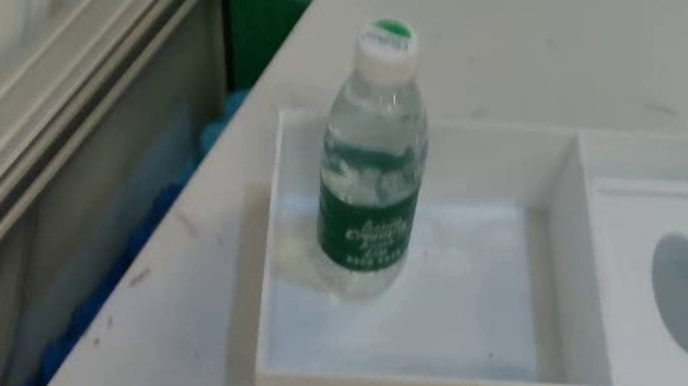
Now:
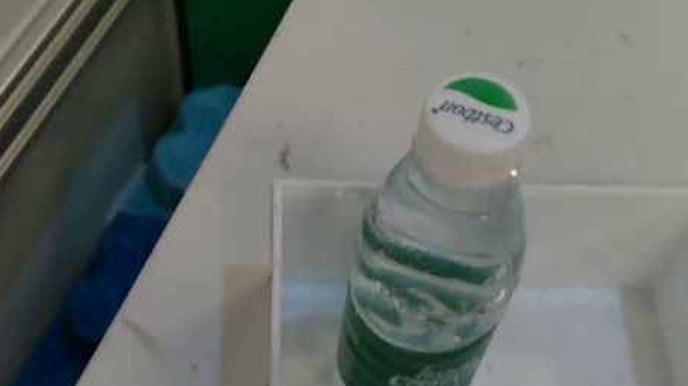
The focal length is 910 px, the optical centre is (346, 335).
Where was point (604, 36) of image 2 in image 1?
[536, 43]
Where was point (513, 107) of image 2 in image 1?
[408, 36]
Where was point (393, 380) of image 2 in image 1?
[348, 234]
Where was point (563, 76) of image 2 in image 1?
[502, 68]
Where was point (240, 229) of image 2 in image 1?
[258, 160]
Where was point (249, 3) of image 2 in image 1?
[279, 23]
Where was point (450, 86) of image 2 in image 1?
[375, 26]
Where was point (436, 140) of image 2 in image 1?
[364, 55]
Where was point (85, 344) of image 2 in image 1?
hidden
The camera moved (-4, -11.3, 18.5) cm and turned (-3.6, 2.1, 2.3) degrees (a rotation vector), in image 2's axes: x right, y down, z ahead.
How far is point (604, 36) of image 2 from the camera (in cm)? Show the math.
In image 1: (536, 43)
Lens distortion: small
Corrected for the turn = (536, 43) rotated by (3.6, -2.1, -2.3) degrees = (492, -26)
Parallax in x = 492 − 604 = -112 px
Pixels from centre = 492 − 346 = 146 px
Depth = (focal length × move right − pixels from centre × move ahead) / parallax = (910 × (-4) − 146 × 18.5) / (-112) = (-3640 − 2701) / (-112) = -6341 / (-112) = 56.6 cm
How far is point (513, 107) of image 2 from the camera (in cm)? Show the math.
In image 1: (408, 36)
Lens distortion: small
Corrected for the turn = (408, 36) rotated by (3.6, -2.1, -2.3) degrees = (362, -30)
Parallax in x = 362 − 513 = -151 px
Pixels from centre = 362 − 346 = 16 px
Depth = (focal length × move right − pixels from centre × move ahead) / parallax = (910 × (-4) − 16 × 18.5) / (-151) = (-3640 − 296) / (-151) = -3936 / (-151) = 26.1 cm
